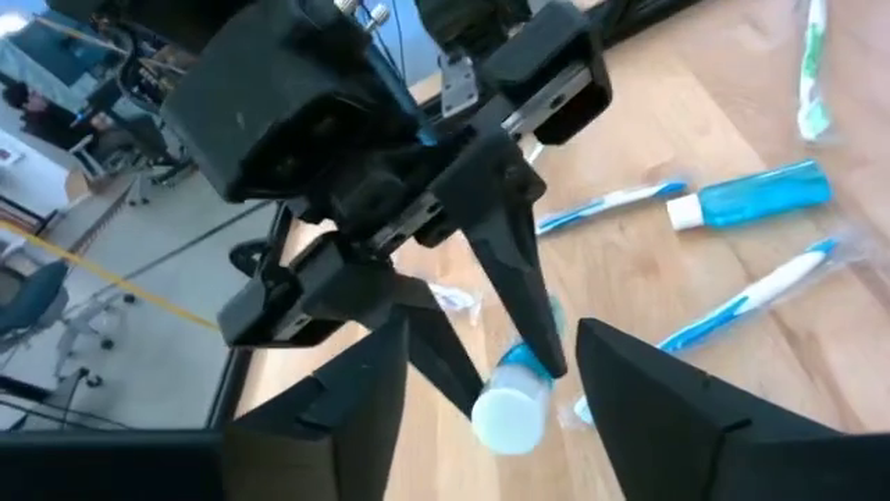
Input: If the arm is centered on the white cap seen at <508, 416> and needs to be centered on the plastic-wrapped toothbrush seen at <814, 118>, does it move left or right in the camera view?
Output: right
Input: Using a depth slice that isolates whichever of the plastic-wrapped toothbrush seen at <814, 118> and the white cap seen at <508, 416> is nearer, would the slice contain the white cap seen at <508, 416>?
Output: yes
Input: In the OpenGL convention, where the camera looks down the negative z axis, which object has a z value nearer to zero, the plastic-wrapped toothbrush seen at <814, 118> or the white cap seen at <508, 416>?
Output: the white cap
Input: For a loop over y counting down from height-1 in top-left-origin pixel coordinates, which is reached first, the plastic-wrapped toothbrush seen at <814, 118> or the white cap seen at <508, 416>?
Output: the white cap
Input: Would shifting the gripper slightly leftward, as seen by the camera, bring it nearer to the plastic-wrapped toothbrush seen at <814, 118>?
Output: no
